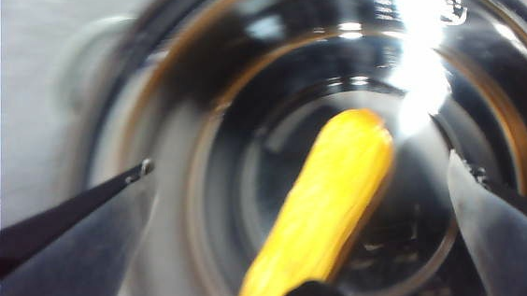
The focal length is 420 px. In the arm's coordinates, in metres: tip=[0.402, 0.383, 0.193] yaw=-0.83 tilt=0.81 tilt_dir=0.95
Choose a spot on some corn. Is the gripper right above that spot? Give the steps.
Corn: at (318, 215)
Going straight down, the gripper lands at: (337, 208)
Offset right in the picture ~ -0.010 m
Offset up in the picture ~ -0.003 m
Picture right, in the arm's axes = (cos(yaw), sin(yaw)) = (cos(-0.83), sin(-0.83)) = (0.675, -0.738)
Picture up, in the arm's axes = (-sin(yaw), cos(yaw)) = (0.738, 0.675)
Move = offset right * picture right + offset up * picture up = -0.010 * (0.675, -0.738) + (-0.003) * (0.738, 0.675) = (-0.009, 0.005) m
New position = tip + move = (0.402, 0.383) + (-0.009, 0.005) = (0.393, 0.388) m
Length of the move = sqrt((-0.009)**2 + 0.005**2) = 0.010 m
Lined up (within 0.02 m)? 0.010 < 0.02, so yes
